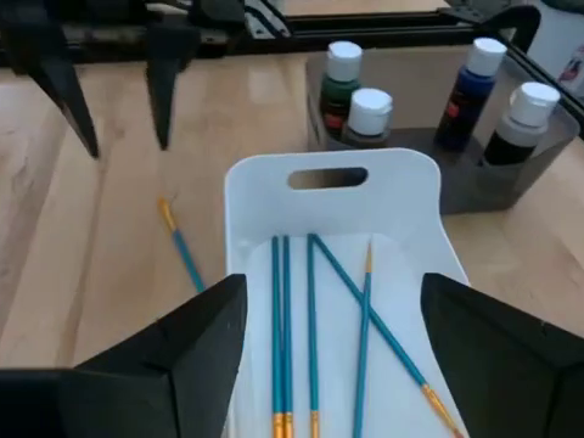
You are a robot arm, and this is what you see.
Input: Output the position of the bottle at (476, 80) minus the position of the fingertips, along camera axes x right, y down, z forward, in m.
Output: (0.149, -0.141, 0.234)
